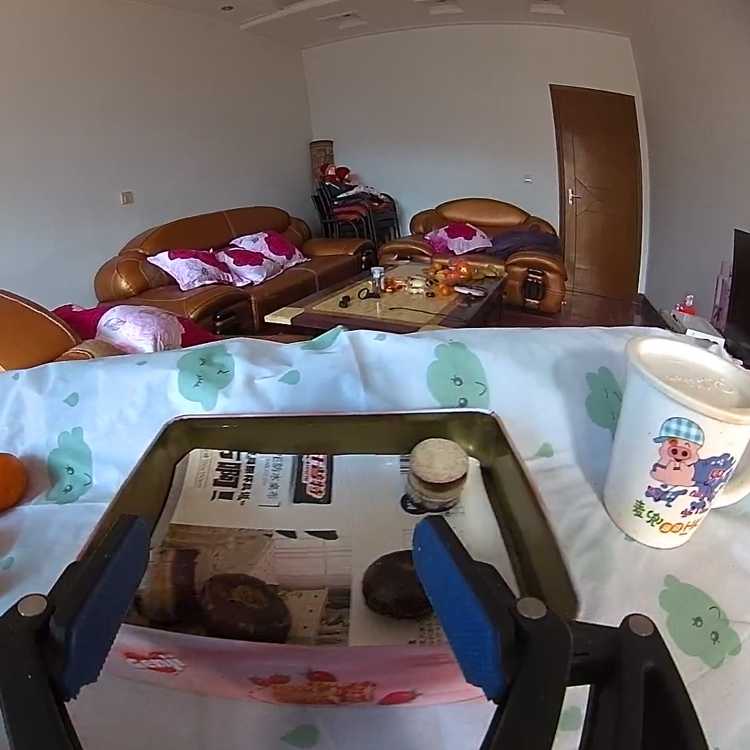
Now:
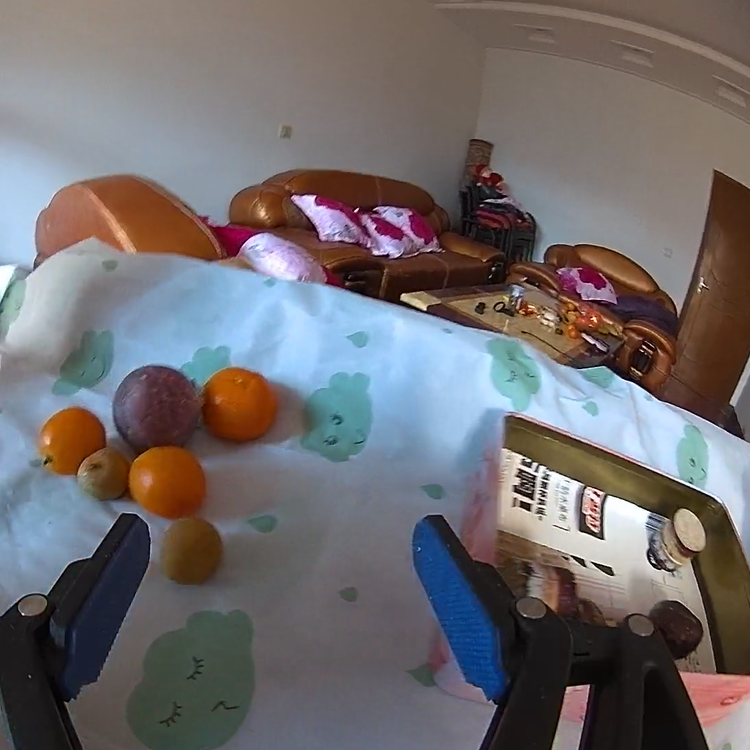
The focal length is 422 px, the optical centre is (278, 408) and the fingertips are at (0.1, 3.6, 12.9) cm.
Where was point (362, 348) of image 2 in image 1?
[75, 405]
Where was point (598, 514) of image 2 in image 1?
[323, 478]
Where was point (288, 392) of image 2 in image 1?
[35, 460]
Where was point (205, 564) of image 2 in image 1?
out of view
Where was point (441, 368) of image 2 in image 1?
[135, 398]
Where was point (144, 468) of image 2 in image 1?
out of view
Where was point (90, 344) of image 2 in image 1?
out of view
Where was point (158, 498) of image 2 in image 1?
out of view
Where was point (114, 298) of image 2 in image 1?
out of view
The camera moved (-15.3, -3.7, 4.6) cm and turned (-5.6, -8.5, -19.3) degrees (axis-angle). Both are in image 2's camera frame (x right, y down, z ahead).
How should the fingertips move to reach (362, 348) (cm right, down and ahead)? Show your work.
In image 1: (75, 405)
Lens distortion: too large to triangulate
Depth by eye ≈ 27.1 cm
Right of the camera = (x - centre x) * depth / focal length = (362 - 278) * 27.1 / 422 = 5.4 cm
Down from the camera = (y - centre y) * depth / focal length = (348 - 408) * 27.1 / 422 = -3.9 cm
From the fingertips = (right, down, depth) - fingertips = (5.4, -3.9, 27.1) - (0.1, 3.6, 12.9) = (5.3, -7.5, 14.2) cm
Would closing now pinch that exact spot? no
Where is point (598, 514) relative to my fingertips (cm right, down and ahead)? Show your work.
In image 1: (323, 478)
Lens distortion: too large to triangulate
Depth by eye ≈ 20.8 cm
Right of the camera ≈ 20.6 cm
Down from the camera ≈ 6.8 cm
From the fingertips = (right, down, depth) - fingertips = (20.6, 6.8, 20.8) - (0.1, 3.6, 12.9) = (20.5, 3.2, 7.9) cm
Would closing now pinch that exact spot? no
